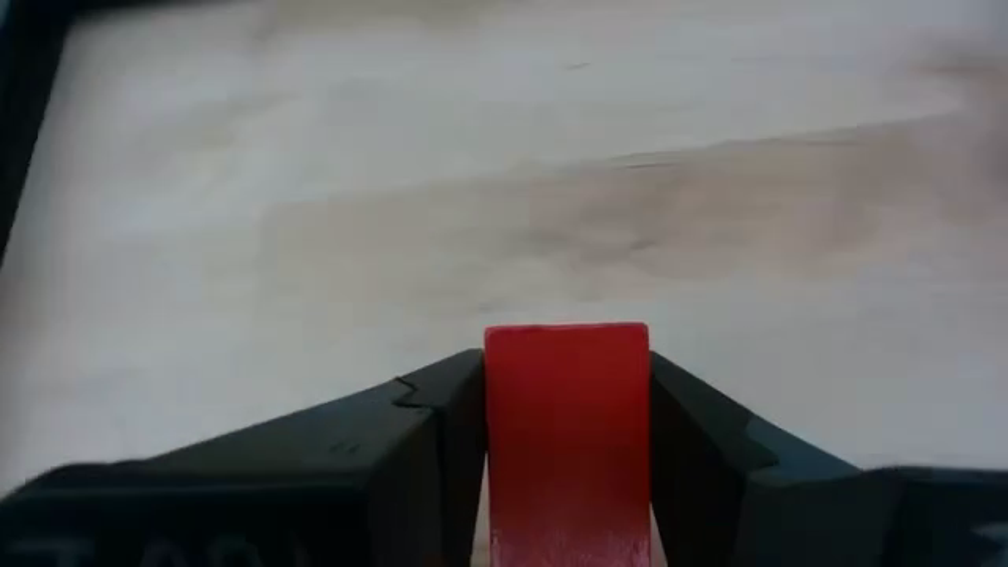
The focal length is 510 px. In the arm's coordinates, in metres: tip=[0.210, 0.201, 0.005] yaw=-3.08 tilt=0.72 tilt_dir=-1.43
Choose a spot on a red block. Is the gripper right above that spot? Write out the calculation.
Red block: pixel (566, 433)
Going straight down, the gripper lands at: (555, 377)
Gap right in the picture ≈ 0.001 m
Gap up in the picture ≈ -0.013 m
Picture right, in the arm's axes = (cos(yaw), sin(yaw)) = (cos(-3.08), sin(-3.08)) = (-0.998, -0.062)
Picture up, in the arm's axes = (-sin(yaw), cos(yaw)) = (0.062, -0.998)
Move = gap right × picture right + gap up × picture up = 0.001 × (-0.998, -0.062) + (-0.013) × (0.062, -0.998) = (-0.002, 0.013) m
Goal = tip + move = (0.210, 0.201) + (-0.002, 0.013) = (0.208, 0.214) m
Distance to move = √((-0.002)² + 0.013²) = 0.013 m
Lined up (within 0.02 m)? 0.013 < 0.02, so yes
